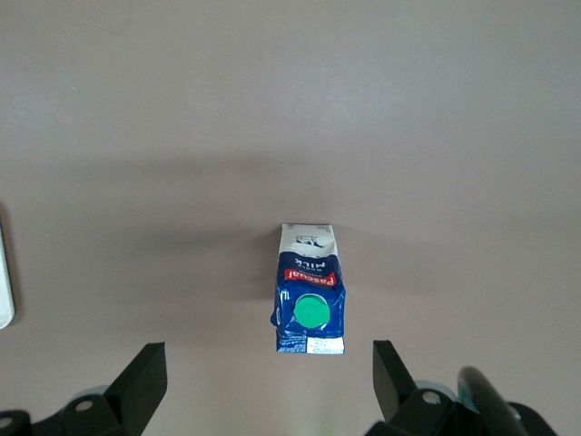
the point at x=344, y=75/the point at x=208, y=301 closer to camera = the point at x=344, y=75
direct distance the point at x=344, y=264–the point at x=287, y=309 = 21.5 cm
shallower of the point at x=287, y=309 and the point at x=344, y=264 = the point at x=287, y=309
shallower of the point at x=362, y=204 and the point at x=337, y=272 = the point at x=337, y=272
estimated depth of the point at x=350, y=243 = 53.7 cm
